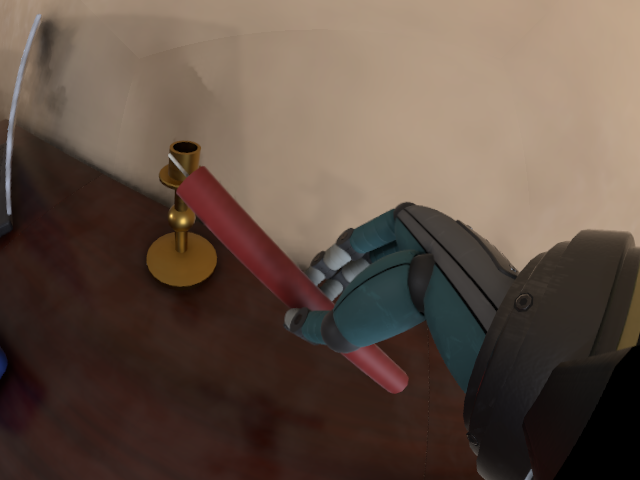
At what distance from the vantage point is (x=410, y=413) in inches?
9.89

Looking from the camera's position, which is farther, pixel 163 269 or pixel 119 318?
pixel 163 269

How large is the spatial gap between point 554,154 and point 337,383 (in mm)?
349

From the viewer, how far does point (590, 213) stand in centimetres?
22.1

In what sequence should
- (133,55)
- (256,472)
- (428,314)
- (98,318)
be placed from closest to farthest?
(428,314)
(256,472)
(98,318)
(133,55)

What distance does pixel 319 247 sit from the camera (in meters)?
0.353

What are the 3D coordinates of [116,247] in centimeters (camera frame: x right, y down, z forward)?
(-25.9, 1.0, 27.2)

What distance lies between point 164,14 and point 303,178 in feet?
0.921

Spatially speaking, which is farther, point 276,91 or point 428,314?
point 276,91

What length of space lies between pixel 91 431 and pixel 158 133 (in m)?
0.358

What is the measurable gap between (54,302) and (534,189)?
55.4cm

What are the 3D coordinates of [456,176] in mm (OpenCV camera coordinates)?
(146, -68, 255)

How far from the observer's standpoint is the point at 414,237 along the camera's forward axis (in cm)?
8.9

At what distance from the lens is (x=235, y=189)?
329mm

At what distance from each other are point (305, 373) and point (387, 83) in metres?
0.301

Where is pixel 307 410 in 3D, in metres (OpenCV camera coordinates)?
(-0.012, 0.167, 0.225)

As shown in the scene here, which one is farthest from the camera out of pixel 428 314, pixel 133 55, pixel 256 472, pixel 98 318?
pixel 133 55

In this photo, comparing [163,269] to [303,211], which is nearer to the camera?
[163,269]

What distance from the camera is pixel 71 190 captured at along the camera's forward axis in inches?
11.70

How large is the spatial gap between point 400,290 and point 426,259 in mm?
12

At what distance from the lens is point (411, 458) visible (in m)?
0.208

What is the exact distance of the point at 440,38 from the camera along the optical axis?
7.09 inches

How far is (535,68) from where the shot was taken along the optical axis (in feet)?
0.537
